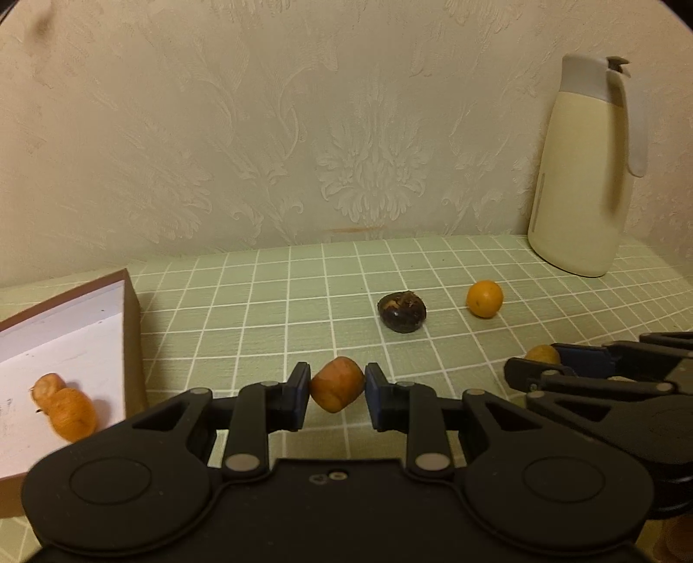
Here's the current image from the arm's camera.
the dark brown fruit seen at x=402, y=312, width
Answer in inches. 1.5 inches.
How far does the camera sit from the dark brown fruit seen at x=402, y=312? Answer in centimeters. 24.8 centimeters.
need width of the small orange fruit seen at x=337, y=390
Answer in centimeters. 2.6 centimeters.
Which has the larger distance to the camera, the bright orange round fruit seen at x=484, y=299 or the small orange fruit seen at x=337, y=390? The bright orange round fruit.
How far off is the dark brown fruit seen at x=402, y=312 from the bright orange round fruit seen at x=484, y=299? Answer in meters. 0.074 meters.
